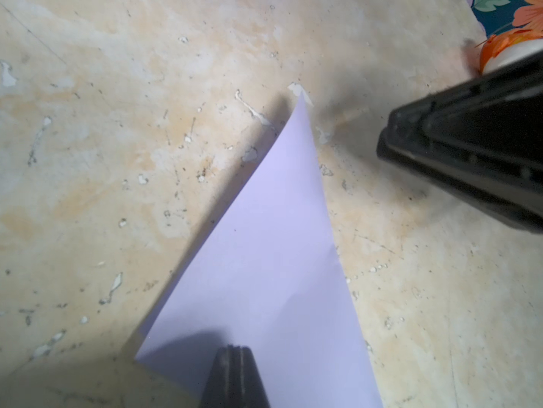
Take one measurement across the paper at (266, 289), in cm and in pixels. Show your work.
Physical size: about 9.2 cm
Edges: (145, 321), (342, 270)
Apparent size = sqrt((342 - 145)^2 + (321 - 270)^2) = 203 px
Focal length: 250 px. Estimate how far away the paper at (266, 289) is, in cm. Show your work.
Depth = focal length * physical size / apparent size = 250 * 9.2 / 203 = 11.3 cm
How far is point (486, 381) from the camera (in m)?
0.167
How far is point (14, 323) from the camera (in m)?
0.078
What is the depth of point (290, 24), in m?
0.178
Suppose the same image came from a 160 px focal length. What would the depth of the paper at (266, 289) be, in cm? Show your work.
Depth = focal length * physical size / apparent size = 160 * 9.2 / 203 = 7.3 cm
